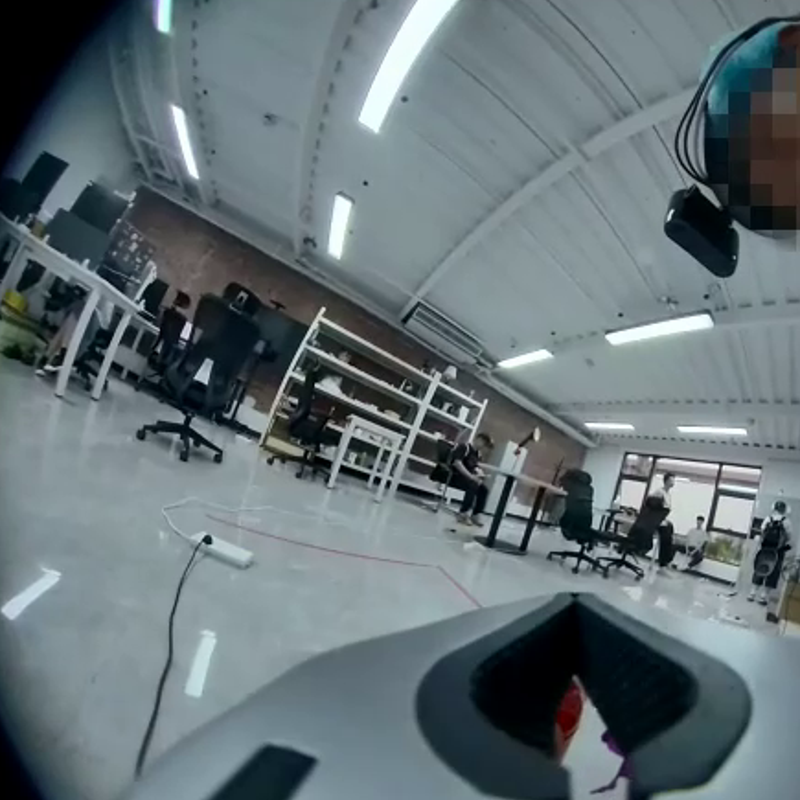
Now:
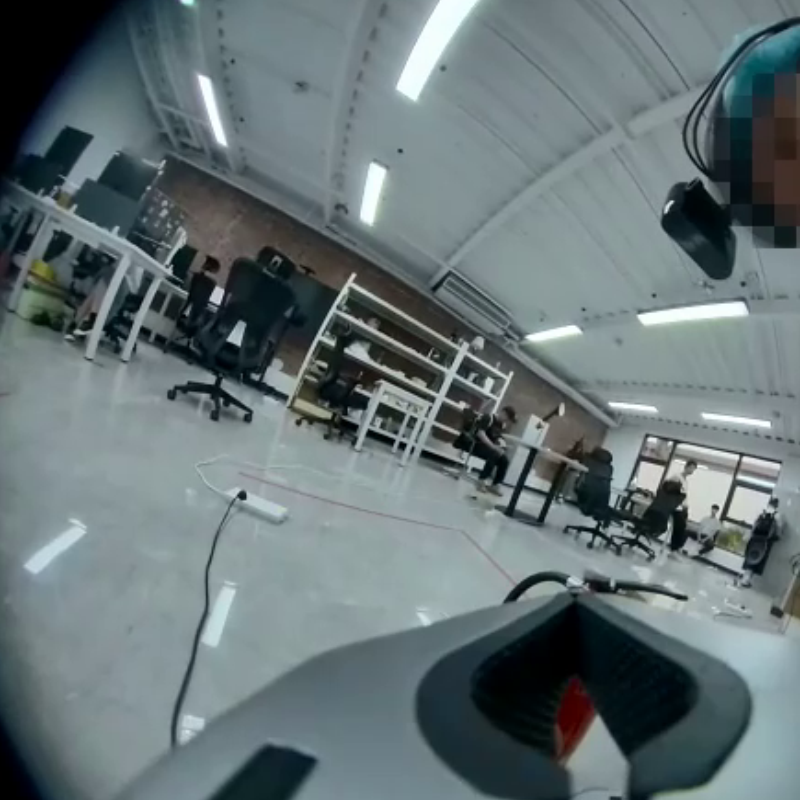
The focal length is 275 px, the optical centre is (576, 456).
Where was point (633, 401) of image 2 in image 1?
[609, 421]
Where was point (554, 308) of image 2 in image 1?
[524, 333]
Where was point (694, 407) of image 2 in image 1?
[669, 421]
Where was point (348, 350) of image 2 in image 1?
[319, 385]
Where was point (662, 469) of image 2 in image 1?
[645, 486]
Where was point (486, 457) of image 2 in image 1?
[464, 487]
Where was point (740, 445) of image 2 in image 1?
[718, 455]
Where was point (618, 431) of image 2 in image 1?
[597, 451]
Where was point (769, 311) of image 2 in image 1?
[734, 321]
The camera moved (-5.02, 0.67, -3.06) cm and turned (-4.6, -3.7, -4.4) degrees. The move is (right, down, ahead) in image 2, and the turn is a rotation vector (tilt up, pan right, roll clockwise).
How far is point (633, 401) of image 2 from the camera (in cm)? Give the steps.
In image 1: (609, 421)
Lens distortion: small
With the camera's turn undone = (609, 421) rotated by (4.6, 3.7, 4.4) degrees = (631, 401)
Shift in x = 631 - 633 = -2 px, too small to triangulate
Depth by eye: about 521.1 cm
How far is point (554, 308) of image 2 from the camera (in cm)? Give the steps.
In image 1: (524, 333)
Lens distortion: too large to triangulate
Depth by eye: about 381.0 cm
